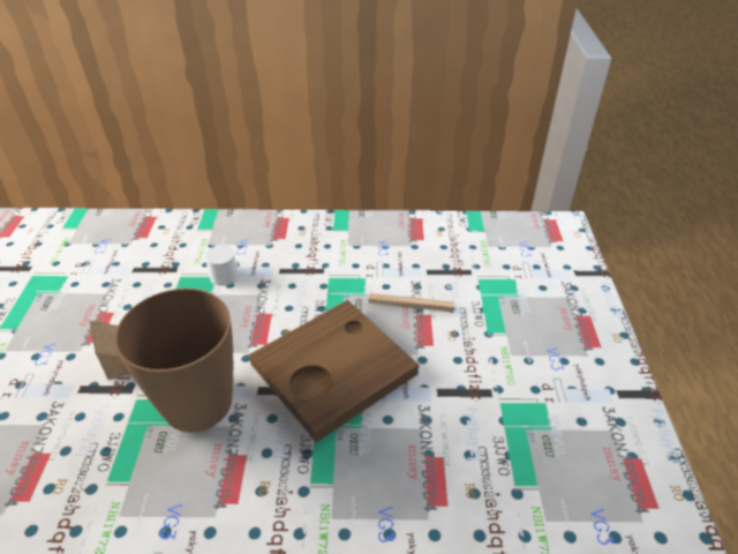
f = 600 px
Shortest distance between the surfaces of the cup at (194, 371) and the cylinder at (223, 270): 12.0 centimeters
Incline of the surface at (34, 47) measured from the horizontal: 90°
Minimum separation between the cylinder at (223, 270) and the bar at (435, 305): 15.3 centimeters
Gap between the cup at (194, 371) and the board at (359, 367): 2.7 centimeters
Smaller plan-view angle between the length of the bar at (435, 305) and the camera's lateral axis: 9°
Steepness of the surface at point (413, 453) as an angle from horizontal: 0°
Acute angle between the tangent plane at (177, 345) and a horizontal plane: 81°
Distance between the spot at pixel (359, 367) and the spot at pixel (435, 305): 12.2 centimeters
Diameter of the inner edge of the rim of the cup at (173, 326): 8.8 centimeters
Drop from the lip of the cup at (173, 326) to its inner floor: 9.6 centimeters
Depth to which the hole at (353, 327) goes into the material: 0.5 centimeters
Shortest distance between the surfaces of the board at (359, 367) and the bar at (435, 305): 2.3 centimeters
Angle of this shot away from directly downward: 47°
